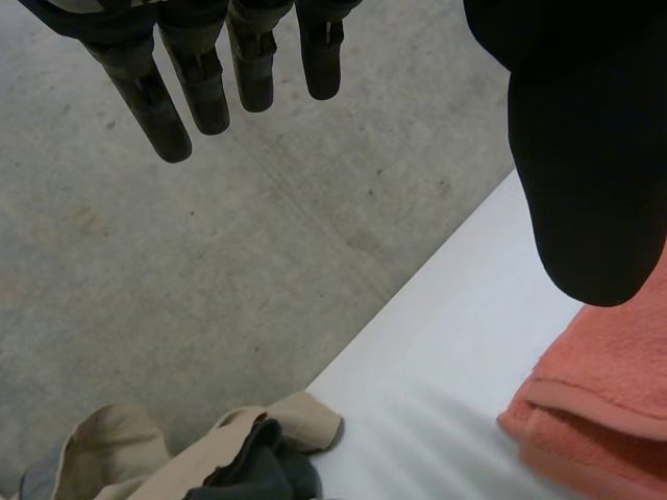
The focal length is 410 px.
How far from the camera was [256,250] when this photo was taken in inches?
25.16

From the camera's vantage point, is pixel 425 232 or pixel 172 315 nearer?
pixel 172 315

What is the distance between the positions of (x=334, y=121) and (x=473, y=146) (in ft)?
0.863

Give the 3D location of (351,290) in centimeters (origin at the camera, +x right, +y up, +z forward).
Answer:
(2.8, -6.0, 67.5)

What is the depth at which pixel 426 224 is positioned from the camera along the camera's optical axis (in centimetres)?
71.3

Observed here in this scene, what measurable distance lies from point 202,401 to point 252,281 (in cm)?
19.3

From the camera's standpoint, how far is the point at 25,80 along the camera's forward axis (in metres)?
0.568

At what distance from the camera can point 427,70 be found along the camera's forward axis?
0.725m

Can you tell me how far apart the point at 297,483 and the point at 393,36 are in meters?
0.695

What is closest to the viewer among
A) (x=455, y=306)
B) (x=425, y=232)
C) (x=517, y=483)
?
(x=517, y=483)

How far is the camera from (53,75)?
57.7 centimetres

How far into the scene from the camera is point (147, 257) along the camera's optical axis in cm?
59.9

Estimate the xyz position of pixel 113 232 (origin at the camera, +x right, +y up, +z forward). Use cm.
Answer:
(-32.0, 3.0, 58.8)

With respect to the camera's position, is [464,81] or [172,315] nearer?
[172,315]

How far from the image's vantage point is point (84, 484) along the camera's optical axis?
0.451 meters

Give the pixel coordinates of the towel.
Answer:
(603, 418)

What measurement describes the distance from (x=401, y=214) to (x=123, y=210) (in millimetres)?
436

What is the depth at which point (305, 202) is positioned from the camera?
0.662m
